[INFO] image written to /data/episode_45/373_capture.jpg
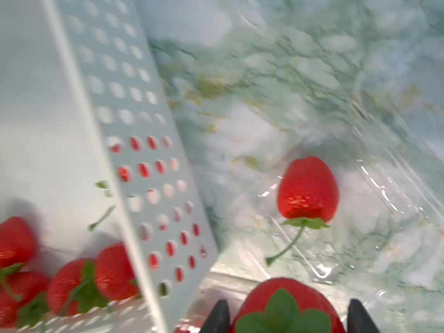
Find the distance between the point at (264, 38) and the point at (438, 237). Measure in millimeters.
approx 177 mm
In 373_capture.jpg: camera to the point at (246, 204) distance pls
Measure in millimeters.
The depth is 207 mm.
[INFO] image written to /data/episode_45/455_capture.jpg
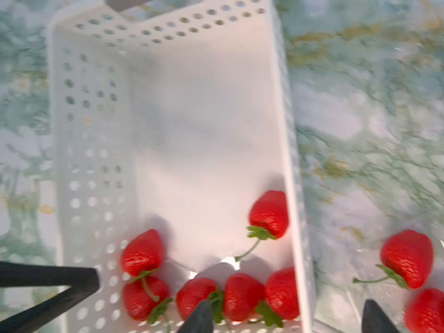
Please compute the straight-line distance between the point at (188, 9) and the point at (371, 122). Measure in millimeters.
Best guess: 202 mm.
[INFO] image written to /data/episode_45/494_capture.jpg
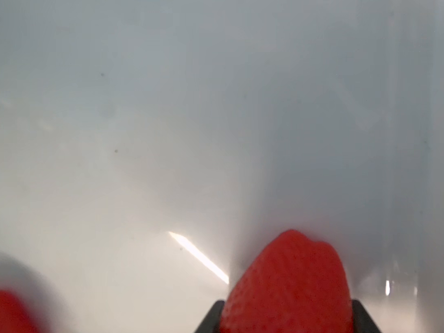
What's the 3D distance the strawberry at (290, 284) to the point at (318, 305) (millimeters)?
Close to 9 mm.
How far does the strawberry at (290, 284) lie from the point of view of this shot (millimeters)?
Around 77 mm.
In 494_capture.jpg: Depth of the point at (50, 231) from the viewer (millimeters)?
Roughly 122 mm.
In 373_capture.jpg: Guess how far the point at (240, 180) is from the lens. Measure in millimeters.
207 mm.
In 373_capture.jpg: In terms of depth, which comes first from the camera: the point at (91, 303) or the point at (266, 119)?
The point at (266, 119), I think.
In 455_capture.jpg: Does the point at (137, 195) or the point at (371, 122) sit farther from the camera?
It's the point at (137, 195).
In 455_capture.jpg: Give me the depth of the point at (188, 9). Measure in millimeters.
I'd say 275 mm.
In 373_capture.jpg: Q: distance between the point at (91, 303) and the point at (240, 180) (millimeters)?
~139 mm
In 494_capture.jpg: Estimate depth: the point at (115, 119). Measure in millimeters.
Its depth is about 100 mm.
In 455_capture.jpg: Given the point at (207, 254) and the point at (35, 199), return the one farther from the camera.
Farther: the point at (35, 199)
